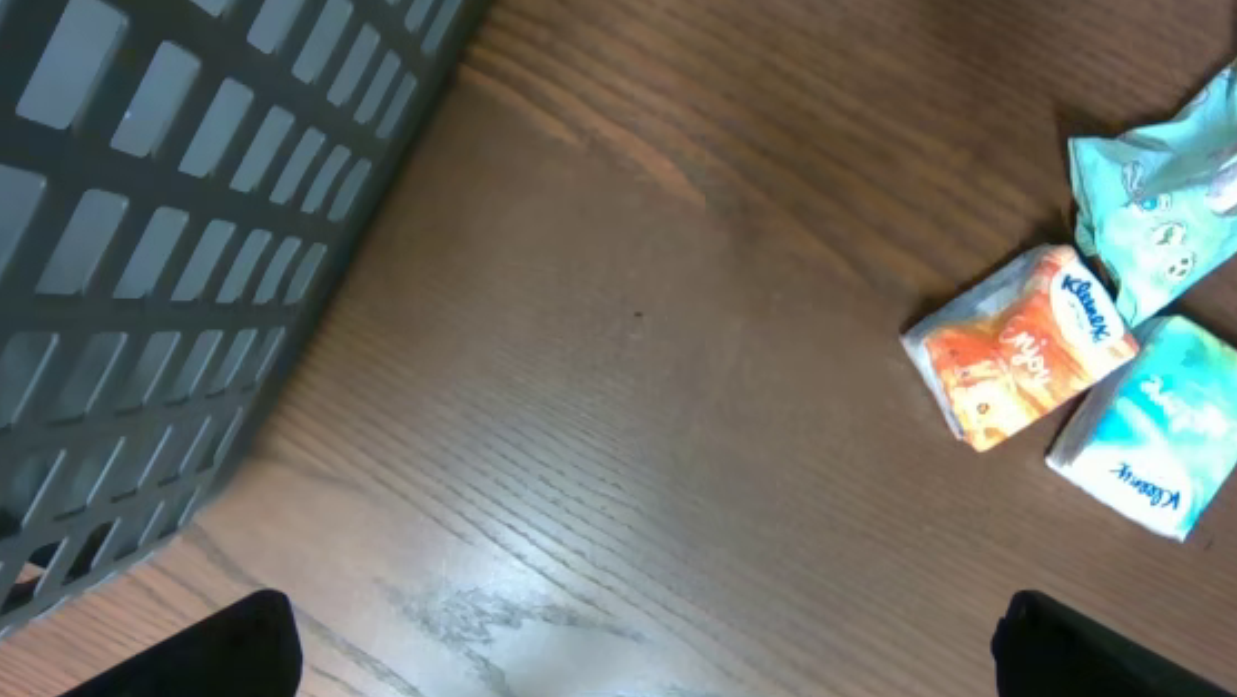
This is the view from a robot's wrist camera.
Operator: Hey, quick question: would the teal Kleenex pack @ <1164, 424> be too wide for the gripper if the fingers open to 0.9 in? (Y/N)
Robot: Y
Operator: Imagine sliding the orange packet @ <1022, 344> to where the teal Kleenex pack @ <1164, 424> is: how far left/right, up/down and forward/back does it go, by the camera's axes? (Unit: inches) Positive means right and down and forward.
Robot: (2.2, 1.2, 0.0)
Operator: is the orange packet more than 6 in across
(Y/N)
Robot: N
